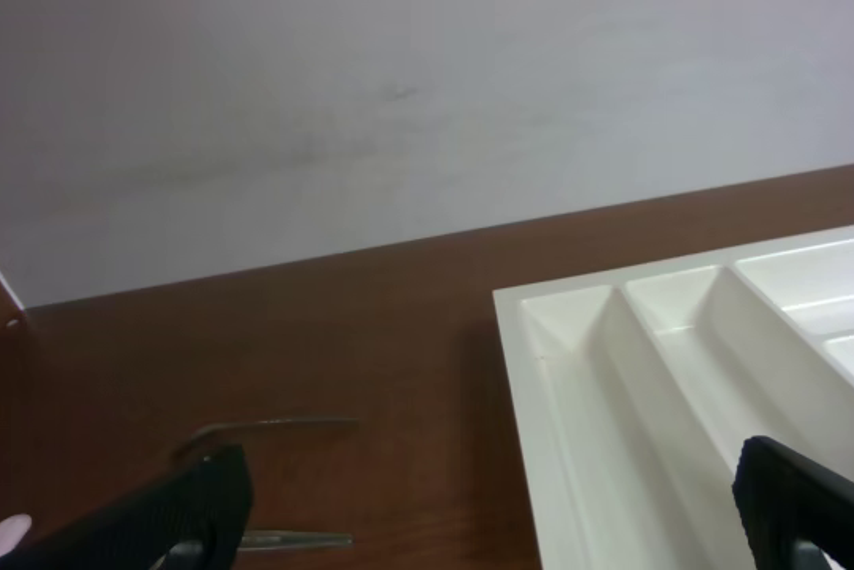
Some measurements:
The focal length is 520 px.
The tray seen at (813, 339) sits 287 mm from the gripper's fingertips.
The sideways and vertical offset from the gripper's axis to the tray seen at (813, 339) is 191 mm to the right and 93 mm down.
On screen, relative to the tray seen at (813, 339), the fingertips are lower.
